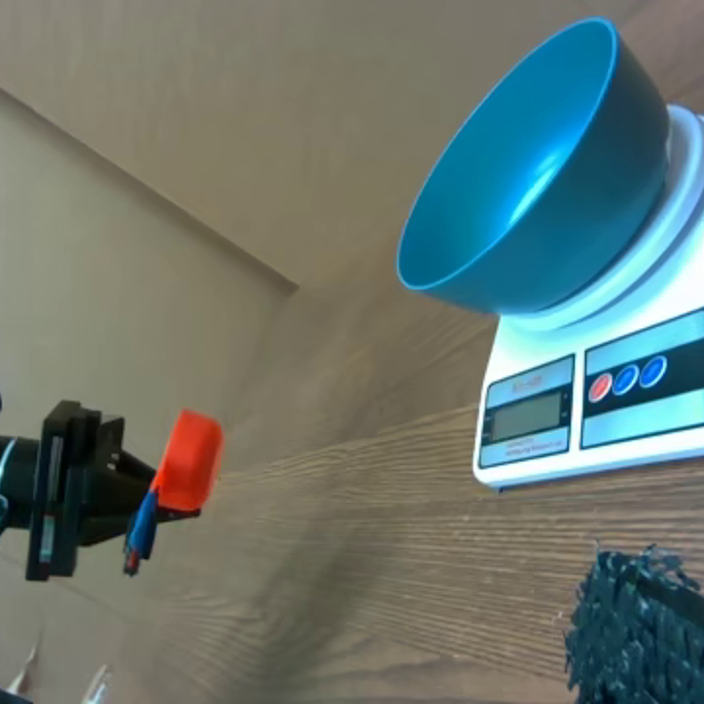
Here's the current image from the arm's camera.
From the hand's current position, the scale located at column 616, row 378 is to the right.
Straight-line range from the fingertips to the display located at column 528, row 417: 287 millimetres.
